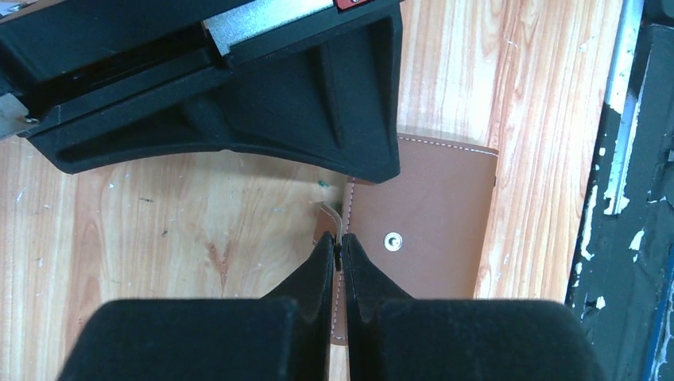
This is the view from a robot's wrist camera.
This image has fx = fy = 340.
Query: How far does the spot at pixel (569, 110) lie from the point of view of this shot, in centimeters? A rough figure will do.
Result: 19 cm.
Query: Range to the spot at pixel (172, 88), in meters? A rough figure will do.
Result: 0.08 m.
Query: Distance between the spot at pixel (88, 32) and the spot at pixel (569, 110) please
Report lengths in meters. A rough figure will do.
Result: 0.22 m.
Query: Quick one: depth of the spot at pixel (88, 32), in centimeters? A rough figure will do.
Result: 6 cm.
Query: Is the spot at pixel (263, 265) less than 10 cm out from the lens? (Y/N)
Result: N.
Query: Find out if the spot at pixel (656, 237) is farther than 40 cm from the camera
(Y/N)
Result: N.
